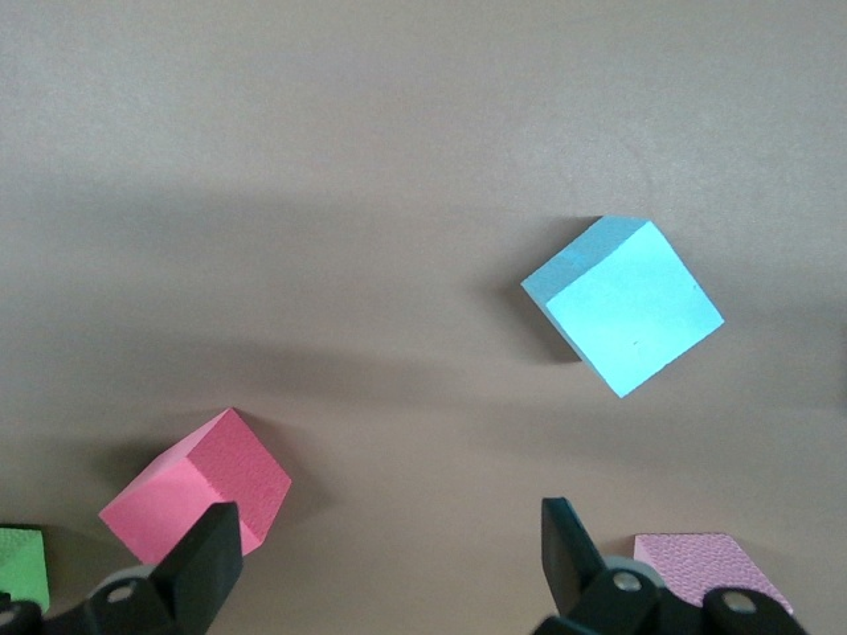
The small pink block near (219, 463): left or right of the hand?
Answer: Left
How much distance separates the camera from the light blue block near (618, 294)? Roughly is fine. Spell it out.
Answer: Two hundred thirty millimetres
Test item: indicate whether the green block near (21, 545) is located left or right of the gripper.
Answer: Left
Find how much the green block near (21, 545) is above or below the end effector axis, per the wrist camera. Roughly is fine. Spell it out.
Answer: Down: ninety-eight millimetres
